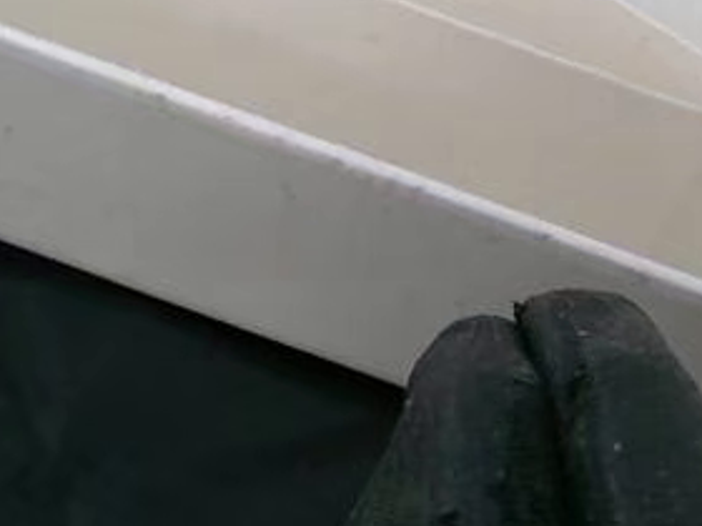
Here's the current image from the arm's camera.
If I'm looking through this camera, how far away is the spot at (607, 83)? No need to be exact.
About 0.15 m.

I'd like the distance from the camera to the spot at (550, 422). No need to be exact.
About 0.07 m.

Estimate the distance from the camera to the spot at (216, 206). No need to be exact.
About 0.13 m.

For the spot at (520, 103) and the spot at (287, 206), which is farther from the camera?
The spot at (520, 103).

Report the depth value at the spot at (389, 83). No need to be exact.
About 0.16 m.

distance from camera to the spot at (334, 239)? No need to be exact.
About 0.13 m.

Next, the distance between the spot at (389, 83) and the spot at (607, 83). No need to be exact.
About 0.03 m.

